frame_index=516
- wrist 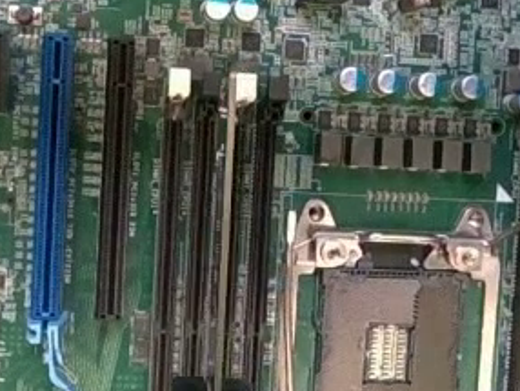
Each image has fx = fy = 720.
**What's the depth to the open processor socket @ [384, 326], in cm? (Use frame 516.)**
25.3

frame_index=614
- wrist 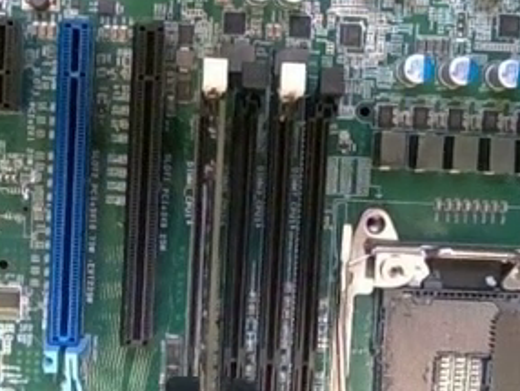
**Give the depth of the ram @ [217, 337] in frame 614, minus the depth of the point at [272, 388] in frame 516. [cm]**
-3.9

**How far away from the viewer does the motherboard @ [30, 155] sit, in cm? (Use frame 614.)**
20.0

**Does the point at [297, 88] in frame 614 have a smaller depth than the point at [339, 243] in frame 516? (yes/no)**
yes

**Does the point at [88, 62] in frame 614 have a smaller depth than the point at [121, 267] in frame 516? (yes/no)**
yes

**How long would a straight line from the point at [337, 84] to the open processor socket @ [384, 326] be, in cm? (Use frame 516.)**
8.4

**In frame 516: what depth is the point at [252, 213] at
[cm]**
24.0

